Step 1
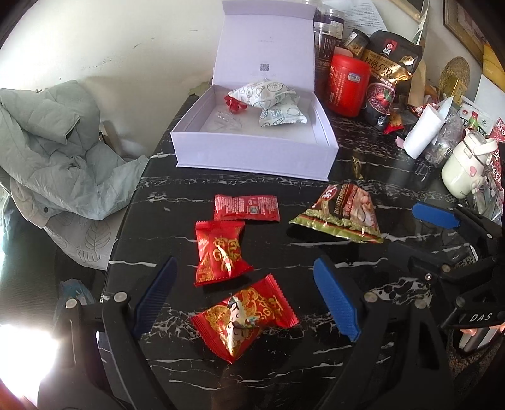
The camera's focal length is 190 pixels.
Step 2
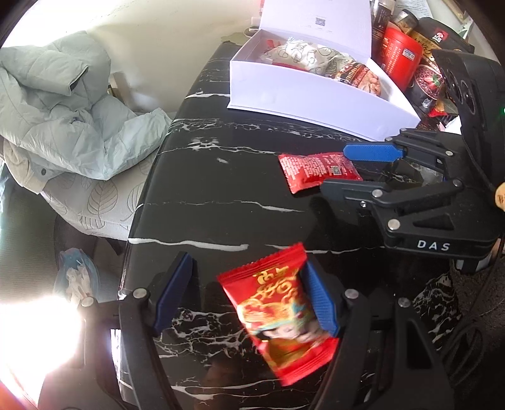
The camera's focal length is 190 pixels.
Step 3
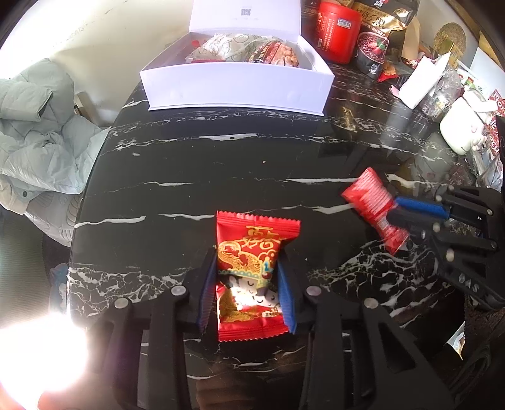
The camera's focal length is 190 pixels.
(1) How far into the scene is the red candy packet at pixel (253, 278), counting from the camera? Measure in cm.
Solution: 10.1 cm
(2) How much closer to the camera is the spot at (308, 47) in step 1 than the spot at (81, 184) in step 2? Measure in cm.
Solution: 8.7 cm
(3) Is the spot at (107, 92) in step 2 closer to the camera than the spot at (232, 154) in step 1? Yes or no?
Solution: No
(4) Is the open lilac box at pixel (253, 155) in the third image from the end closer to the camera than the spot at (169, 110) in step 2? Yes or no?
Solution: Yes
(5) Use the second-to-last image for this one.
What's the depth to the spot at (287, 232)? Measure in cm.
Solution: 13.6 cm
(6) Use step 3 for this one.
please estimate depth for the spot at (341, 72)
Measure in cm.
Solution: 30.7 cm
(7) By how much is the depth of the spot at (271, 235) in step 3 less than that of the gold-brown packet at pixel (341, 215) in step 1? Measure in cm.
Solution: 7.4 cm
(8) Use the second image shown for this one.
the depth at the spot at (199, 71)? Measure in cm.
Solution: 53.9 cm
